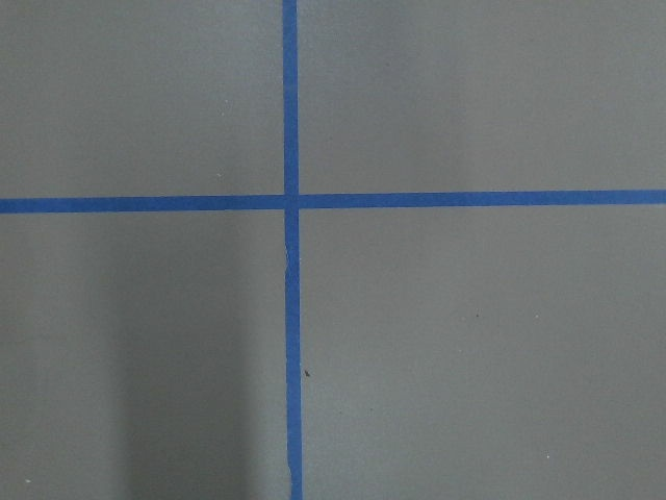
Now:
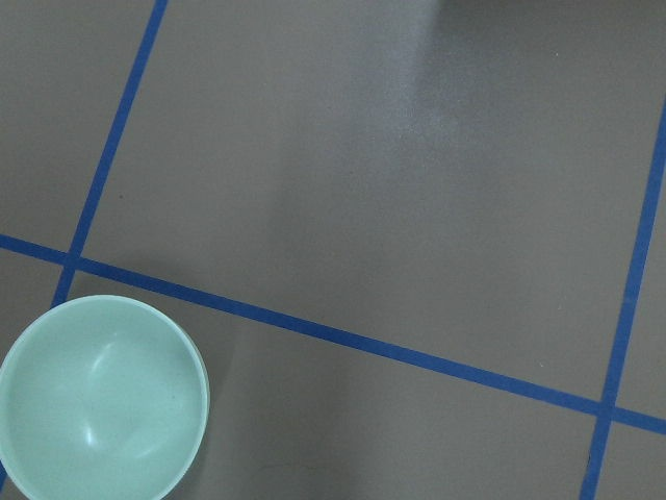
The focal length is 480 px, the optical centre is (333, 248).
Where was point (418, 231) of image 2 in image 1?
[57, 72]
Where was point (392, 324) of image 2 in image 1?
[57, 176]
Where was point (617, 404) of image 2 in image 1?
[301, 191]
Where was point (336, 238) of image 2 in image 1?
out of view
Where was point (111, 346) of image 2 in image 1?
out of view
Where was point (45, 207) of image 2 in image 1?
out of view
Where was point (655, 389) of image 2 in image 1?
[335, 166]
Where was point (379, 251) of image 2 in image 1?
[21, 105]
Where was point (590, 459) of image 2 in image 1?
[288, 252]
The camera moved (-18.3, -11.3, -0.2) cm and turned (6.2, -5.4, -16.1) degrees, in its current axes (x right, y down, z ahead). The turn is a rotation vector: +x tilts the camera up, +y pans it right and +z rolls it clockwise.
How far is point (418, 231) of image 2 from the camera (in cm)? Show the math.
In image 1: (57, 72)
Lens distortion: small
Without the rotation = (57, 72) rotated by (-6.2, 5.4, 16.1) degrees = (170, 77)
Parallax in x = 170 - 418 = -248 px
Pixels from centre = 170 - 333 = -163 px
Depth = (focal length * move right - pixels from centre * move ahead) / parallax = (480 * (-18.3) - (-163) * (-0.2)) / (-248) = (-8784 - 32.6) / (-248) = -8816.6 / (-248) = 35.6 cm
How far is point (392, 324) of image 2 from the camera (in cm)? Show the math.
In image 1: (57, 176)
Lens distortion: small
Without the rotation = (57, 176) rotated by (-6.2, 5.4, 16.1) degrees = (139, 167)
Parallax in x = 139 - 392 = -253 px
Pixels from centre = 139 - 333 = -194 px
Depth = (focal length * move right - pixels from centre * move ahead) / parallax = (480 * (-18.3) - (-194) * (-0.2)) / (-253) = (-8784 - 38.8) / (-253) = -8822.8 / (-253) = 34.9 cm
